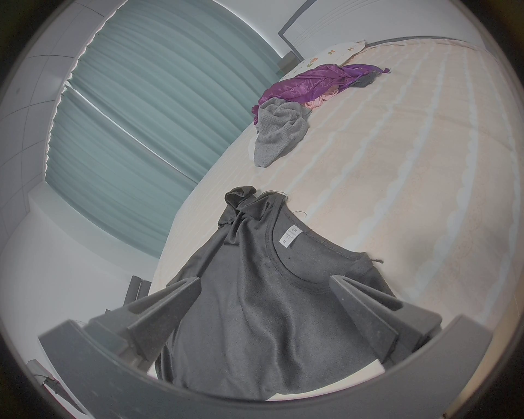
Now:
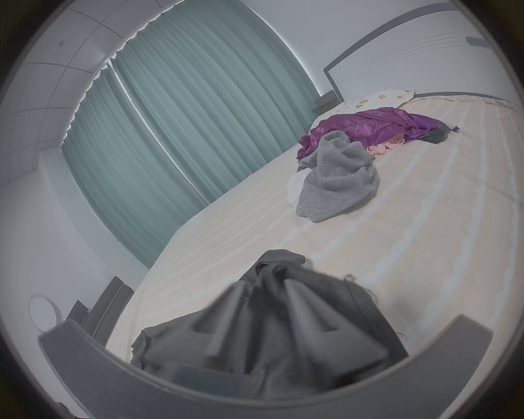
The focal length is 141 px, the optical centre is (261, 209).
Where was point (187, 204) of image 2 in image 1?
[179, 189]
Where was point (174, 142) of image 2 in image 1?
[151, 136]
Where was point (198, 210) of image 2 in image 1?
[190, 191]
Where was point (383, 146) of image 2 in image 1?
[320, 99]
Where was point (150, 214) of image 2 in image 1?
[148, 209]
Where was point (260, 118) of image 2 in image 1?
[226, 92]
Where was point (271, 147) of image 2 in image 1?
[244, 117]
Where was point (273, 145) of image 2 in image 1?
[245, 115]
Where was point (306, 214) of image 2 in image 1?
[259, 164]
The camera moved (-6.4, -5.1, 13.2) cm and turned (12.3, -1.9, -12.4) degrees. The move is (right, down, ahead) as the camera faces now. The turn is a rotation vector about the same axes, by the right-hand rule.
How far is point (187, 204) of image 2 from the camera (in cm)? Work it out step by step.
In image 1: (179, 189)
Lens distortion: too large to triangulate
Estimated depth ≈ 149.3 cm
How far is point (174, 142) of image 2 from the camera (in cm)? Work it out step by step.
In image 1: (151, 136)
Lens distortion: too large to triangulate
Estimated depth ≈ 122.5 cm
